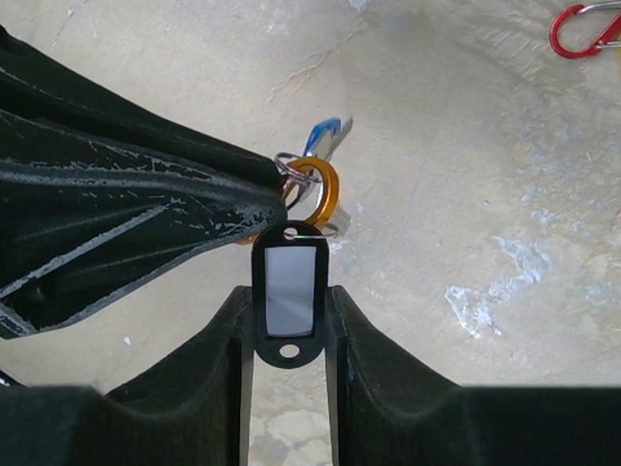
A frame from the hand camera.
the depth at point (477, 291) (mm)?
Around 272 mm.
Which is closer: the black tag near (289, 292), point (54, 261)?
Point (54, 261).
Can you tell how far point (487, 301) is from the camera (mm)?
Around 272 mm.
